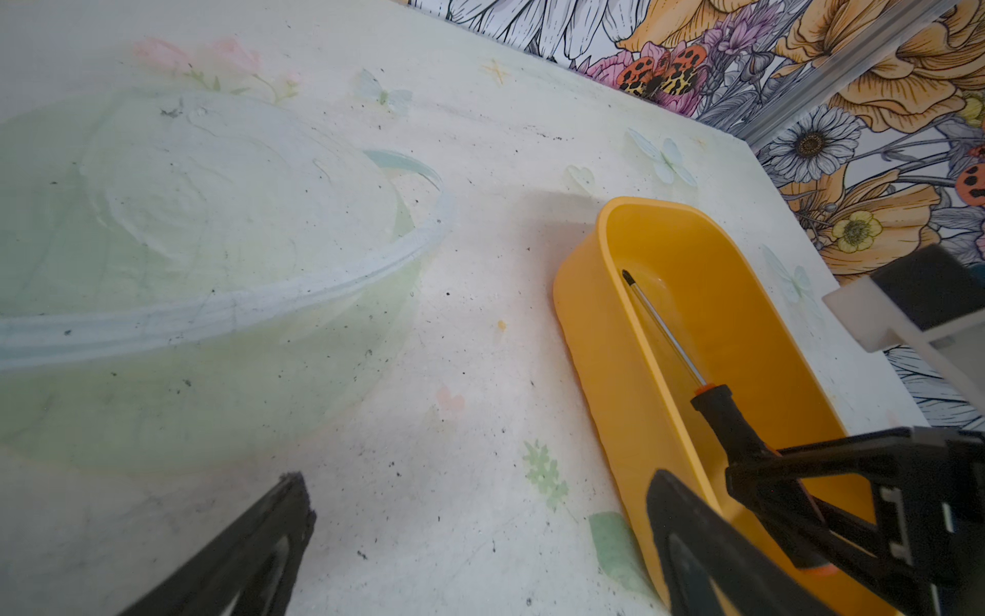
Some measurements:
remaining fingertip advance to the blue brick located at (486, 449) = no blue brick visible
the bin located at (586, 319) left/right of gripper = right
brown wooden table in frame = no
hand lateral shift for the screwdriver located at (724, 422) = 154 mm to the right
